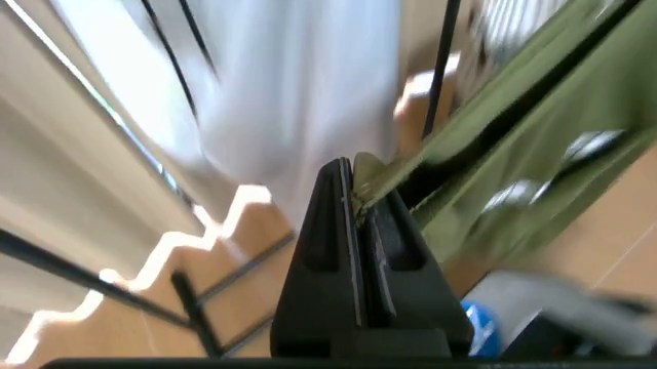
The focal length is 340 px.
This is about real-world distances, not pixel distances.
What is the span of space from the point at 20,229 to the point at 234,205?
0.493 metres

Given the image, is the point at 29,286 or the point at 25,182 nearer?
the point at 25,182

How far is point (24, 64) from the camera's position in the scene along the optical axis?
49.6 cm

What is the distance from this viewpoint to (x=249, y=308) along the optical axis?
899 millimetres

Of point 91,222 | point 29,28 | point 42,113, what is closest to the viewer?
point 29,28

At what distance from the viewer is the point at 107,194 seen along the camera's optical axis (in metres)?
0.780

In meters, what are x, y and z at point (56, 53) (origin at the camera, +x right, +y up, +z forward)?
(-0.388, 0.194, 0.496)

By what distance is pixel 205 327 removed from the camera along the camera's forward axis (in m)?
0.872

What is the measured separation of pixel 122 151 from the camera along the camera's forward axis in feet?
2.169

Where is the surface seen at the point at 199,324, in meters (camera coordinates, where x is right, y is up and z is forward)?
(-0.311, -0.360, 0.864)

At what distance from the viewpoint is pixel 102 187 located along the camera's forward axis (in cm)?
76.2

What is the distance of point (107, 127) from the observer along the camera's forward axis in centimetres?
60.7

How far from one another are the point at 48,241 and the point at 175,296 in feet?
1.075

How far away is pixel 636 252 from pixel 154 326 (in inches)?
51.61

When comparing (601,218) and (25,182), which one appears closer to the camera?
(25,182)

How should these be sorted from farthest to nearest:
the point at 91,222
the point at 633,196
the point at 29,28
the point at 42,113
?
the point at 633,196 → the point at 91,222 → the point at 42,113 → the point at 29,28

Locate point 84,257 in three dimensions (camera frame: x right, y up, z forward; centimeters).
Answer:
(-59.1, -18.3, 84.2)

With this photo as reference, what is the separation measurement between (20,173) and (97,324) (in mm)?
516

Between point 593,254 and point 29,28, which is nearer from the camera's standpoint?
point 29,28

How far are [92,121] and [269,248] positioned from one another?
1.805 ft

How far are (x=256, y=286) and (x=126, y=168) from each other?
44.8 centimetres

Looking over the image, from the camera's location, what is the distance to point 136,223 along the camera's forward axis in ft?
2.911

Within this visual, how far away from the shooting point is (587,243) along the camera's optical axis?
2.973 ft
